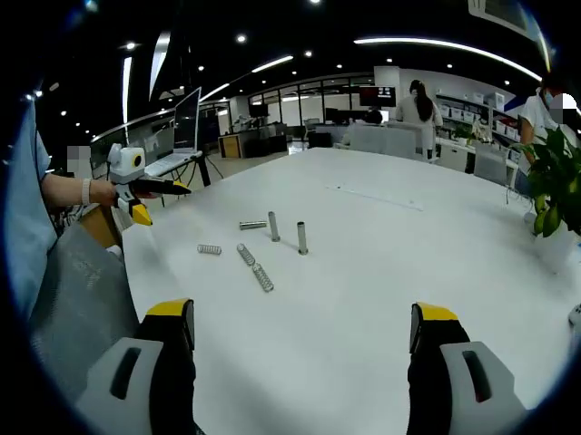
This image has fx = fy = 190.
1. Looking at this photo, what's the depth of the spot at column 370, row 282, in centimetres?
approx. 25 cm
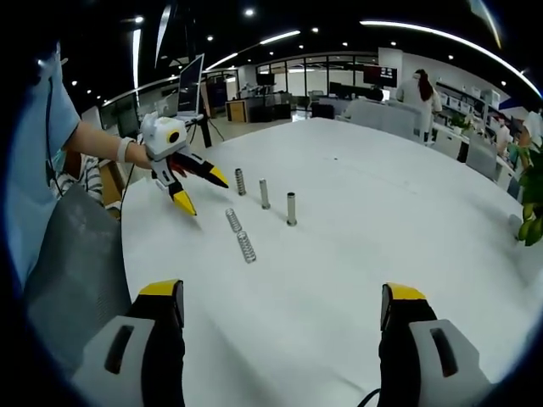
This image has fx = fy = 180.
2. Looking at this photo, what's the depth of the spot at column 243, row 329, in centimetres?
approx. 16 cm
